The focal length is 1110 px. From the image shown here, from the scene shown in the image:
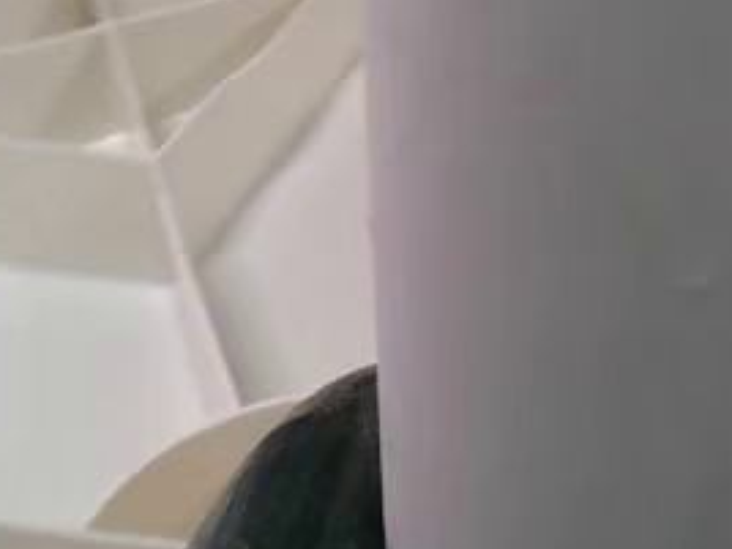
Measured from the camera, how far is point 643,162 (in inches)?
1.91

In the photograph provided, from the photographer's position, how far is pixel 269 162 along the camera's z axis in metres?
0.325

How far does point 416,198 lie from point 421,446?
1.4 cm

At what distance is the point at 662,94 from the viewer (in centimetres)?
4.8

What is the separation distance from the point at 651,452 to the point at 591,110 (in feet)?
0.055

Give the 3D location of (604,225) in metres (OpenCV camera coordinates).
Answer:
(0.011, -0.002, 0.050)

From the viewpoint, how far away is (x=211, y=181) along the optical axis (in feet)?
0.982

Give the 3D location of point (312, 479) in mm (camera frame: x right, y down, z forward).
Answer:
(-3, 12, 67)

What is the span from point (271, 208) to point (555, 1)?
25.2cm

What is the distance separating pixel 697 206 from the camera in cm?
4.8

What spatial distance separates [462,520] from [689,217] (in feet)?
0.068

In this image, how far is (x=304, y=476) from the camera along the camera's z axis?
6.7 centimetres

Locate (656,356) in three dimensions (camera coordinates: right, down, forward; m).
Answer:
(0.014, 0.004, 0.050)

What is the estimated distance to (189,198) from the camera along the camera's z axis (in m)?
0.286

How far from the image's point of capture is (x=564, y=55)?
0.049m

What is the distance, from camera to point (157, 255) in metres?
0.264
